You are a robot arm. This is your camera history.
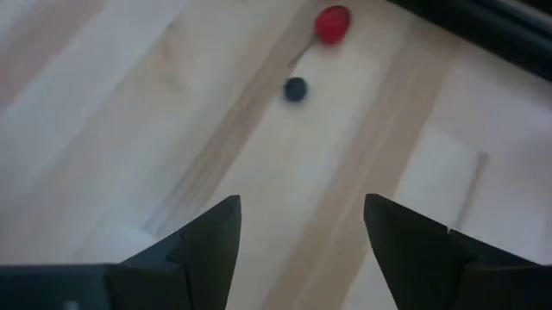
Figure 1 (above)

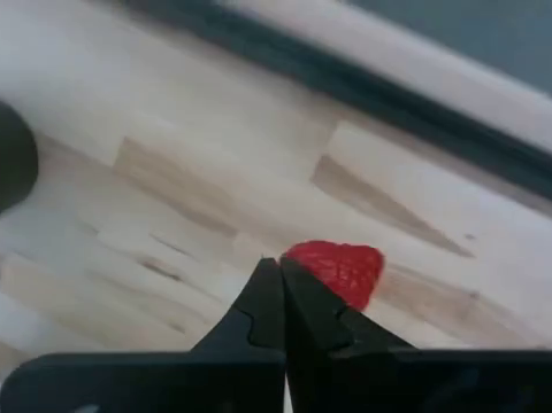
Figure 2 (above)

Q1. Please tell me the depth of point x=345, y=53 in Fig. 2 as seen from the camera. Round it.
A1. About 8 inches

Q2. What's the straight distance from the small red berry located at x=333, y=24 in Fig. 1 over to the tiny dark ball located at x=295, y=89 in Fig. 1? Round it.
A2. About 2 inches

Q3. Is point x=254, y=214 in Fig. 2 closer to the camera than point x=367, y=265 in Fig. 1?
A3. No

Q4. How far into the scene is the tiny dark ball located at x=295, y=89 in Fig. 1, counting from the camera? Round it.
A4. About 7 inches

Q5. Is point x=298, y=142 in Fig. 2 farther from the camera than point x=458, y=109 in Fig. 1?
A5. Yes

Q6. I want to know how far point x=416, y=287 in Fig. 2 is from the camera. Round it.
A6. About 9 inches

